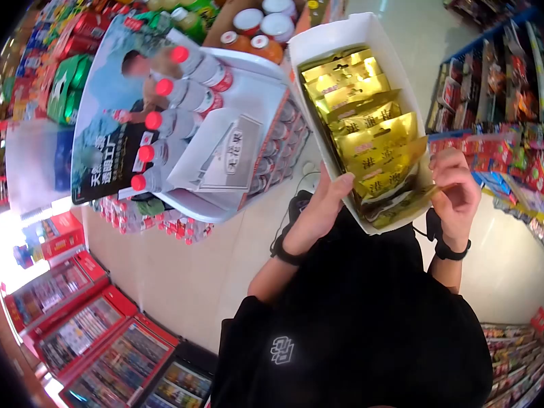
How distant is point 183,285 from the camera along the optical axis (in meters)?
2.014

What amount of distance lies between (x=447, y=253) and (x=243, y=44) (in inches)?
24.39

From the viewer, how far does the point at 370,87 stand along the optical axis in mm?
216

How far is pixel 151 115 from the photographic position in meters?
0.304

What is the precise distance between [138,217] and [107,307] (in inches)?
95.19

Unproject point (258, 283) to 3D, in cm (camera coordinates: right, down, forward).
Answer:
(-2.5, 14.7, 36.8)

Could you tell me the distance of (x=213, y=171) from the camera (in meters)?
0.367

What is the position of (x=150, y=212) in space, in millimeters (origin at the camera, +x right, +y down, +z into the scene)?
(-410, 32, 618)

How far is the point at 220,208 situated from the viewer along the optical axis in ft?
1.658

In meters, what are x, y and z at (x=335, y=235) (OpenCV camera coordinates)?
(0.103, 0.051, 0.328)

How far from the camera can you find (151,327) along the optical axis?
2.115 metres

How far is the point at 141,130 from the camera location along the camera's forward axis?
0.346 meters

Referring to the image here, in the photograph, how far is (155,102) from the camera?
0.328 m

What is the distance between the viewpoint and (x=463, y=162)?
156 mm

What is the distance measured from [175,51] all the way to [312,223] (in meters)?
0.372
